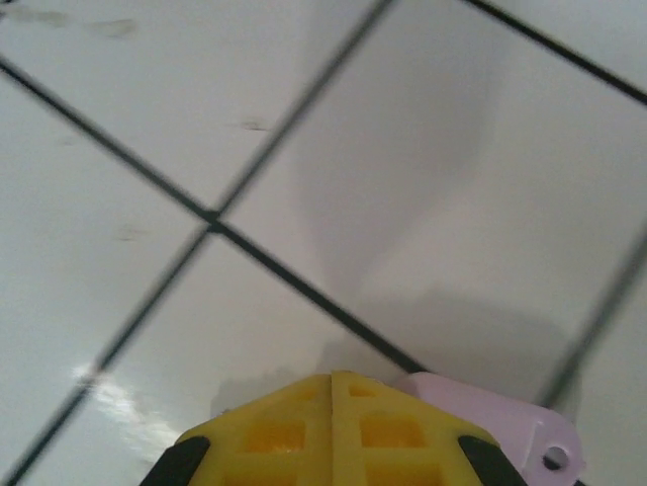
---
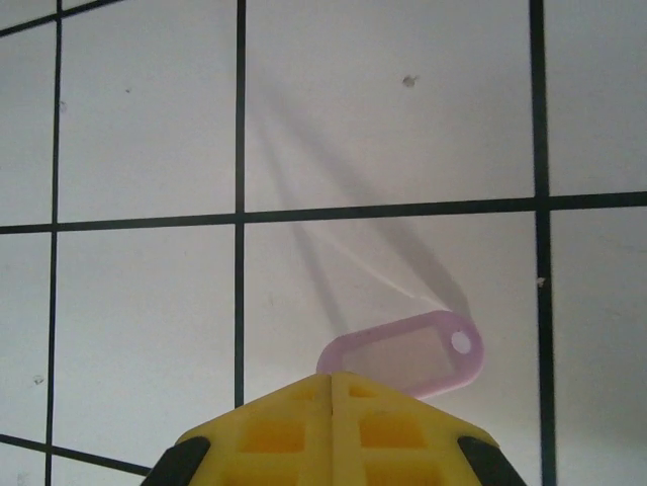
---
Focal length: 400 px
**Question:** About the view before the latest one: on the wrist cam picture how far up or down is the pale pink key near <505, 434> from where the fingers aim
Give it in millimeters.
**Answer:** Down by 10 millimeters

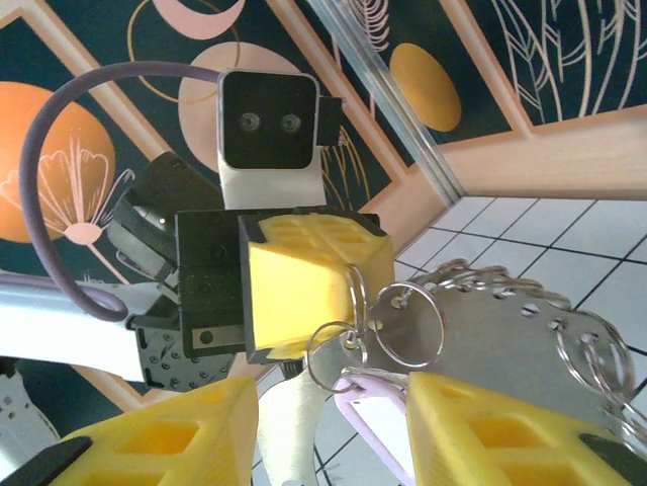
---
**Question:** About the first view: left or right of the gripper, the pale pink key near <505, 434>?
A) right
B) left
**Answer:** A

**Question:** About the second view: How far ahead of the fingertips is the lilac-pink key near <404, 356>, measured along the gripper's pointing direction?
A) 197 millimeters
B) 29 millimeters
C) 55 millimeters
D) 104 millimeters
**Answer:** B

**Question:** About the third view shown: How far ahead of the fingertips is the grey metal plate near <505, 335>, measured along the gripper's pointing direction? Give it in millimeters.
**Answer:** 24 millimeters

